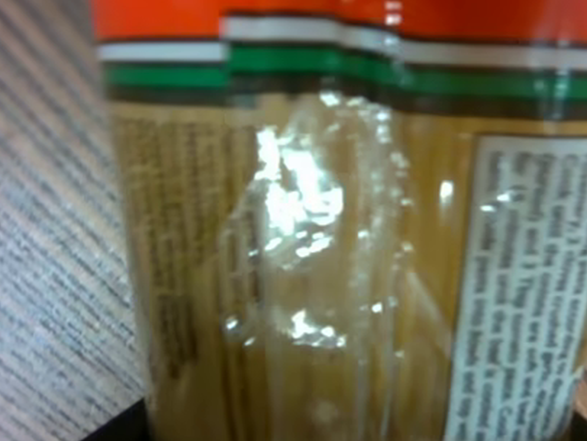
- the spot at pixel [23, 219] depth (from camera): 9 centimeters.
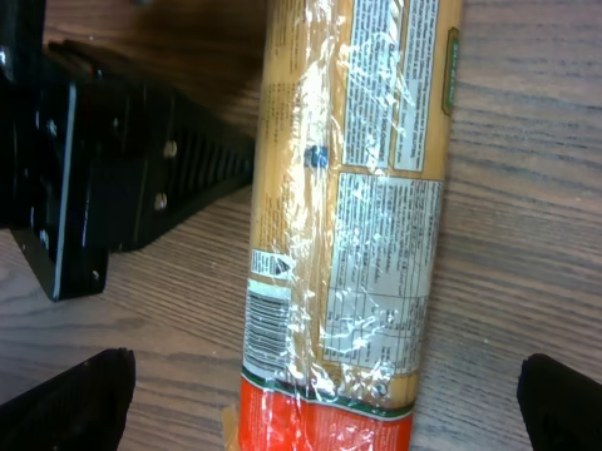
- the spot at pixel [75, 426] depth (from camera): 8 centimeters.
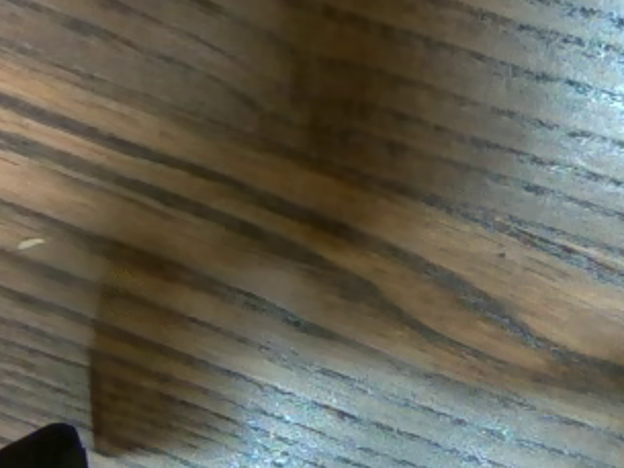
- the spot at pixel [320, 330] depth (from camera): 10 centimeters.
